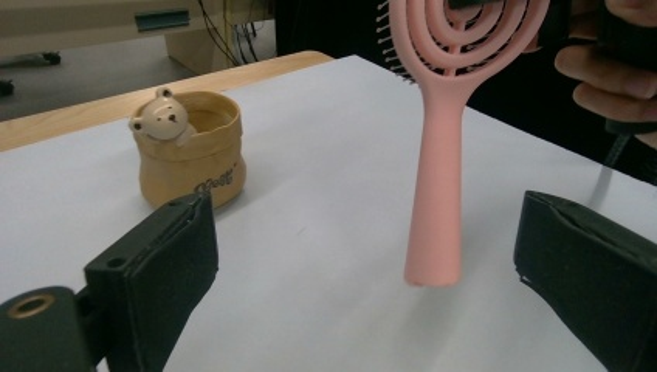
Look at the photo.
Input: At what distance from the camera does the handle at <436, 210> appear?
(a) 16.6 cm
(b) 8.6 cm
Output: (a)
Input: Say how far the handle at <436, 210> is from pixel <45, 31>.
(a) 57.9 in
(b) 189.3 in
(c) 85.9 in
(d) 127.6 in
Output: (a)
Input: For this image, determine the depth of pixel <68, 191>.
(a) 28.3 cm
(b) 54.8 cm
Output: (a)
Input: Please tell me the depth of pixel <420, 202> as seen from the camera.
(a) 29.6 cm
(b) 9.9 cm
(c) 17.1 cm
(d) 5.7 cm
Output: (c)
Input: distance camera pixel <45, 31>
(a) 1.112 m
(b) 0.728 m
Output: (a)
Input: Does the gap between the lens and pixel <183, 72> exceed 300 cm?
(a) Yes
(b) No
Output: (b)
